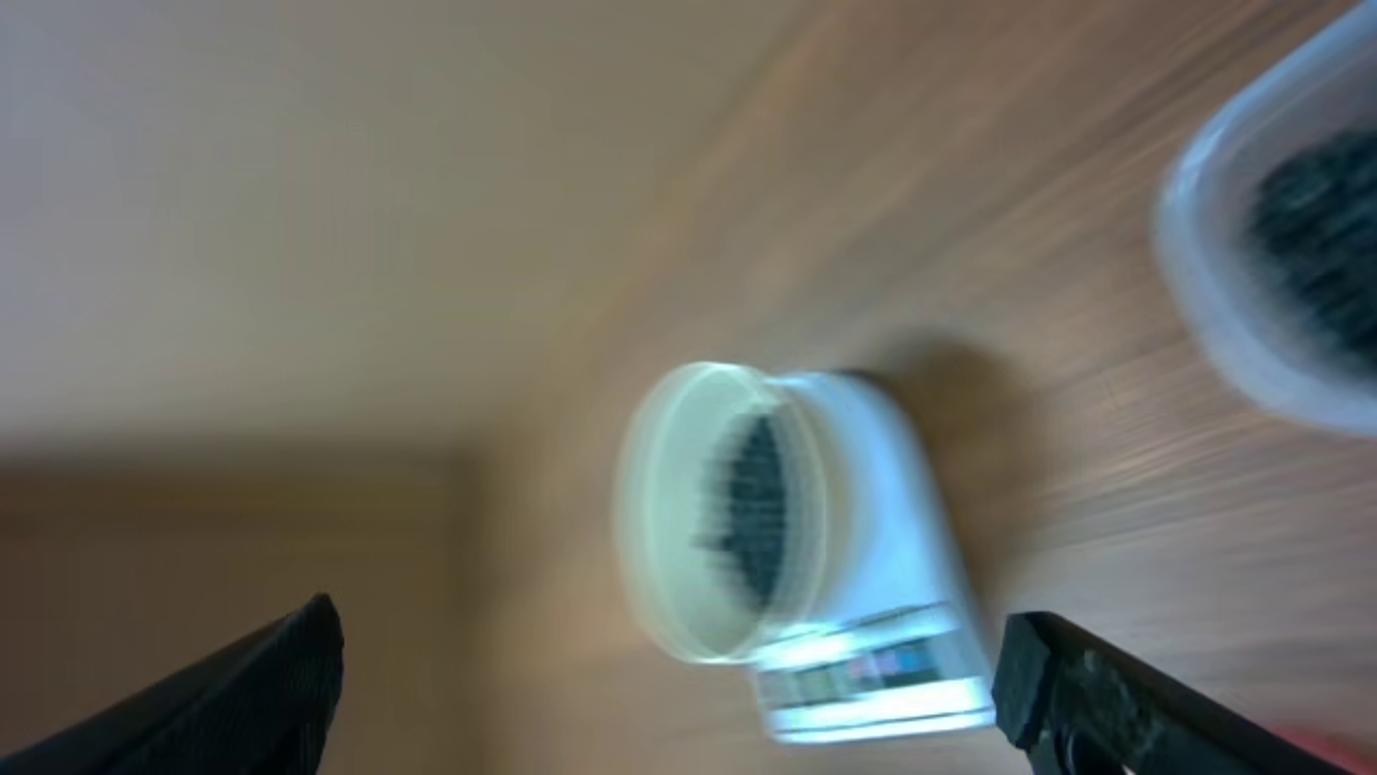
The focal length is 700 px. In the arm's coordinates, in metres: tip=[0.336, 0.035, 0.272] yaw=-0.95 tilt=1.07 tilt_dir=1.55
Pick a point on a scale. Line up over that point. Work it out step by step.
Scale: pixel (876, 670)
Where the gripper would land: (1331, 540)
Offset right in the picture ≈ -0.198 m
Offset up in the picture ≈ -0.087 m
Picture right, in the arm's axes = (cos(yaw), sin(yaw)) = (cos(-0.95), sin(-0.95)) = (0.582, -0.813)
Picture up, in the arm's axes = (-sin(yaw), cos(yaw)) = (0.813, 0.582)
Move = offset right × picture right + offset up × picture up = -0.198 × (0.582, -0.813) + (-0.087) × (0.813, 0.582) = (-0.186, 0.110) m
Target = tip + move = (0.336, 0.035) + (-0.186, 0.110) = (0.150, 0.145) m
Length of the move = √((-0.186)² + 0.110²) = 0.216 m
Already lined up (within 0.02 m)? 0.216 ≥ 0.02, so no
